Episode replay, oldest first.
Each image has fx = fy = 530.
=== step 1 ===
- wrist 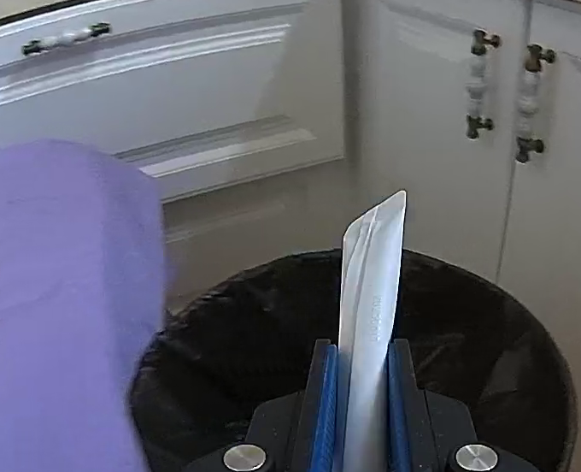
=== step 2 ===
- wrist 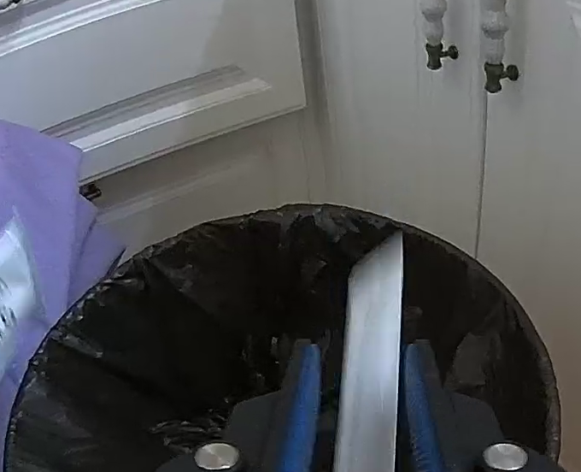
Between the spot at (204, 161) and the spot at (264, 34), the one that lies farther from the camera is the spot at (204, 161).
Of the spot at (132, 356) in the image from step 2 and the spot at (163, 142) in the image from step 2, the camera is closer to the spot at (132, 356) in the image from step 2.
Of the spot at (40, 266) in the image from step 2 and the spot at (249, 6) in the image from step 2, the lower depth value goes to the spot at (40, 266) in the image from step 2.
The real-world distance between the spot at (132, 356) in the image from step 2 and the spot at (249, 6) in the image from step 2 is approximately 501 millimeters.
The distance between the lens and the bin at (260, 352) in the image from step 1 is 411 millimeters.
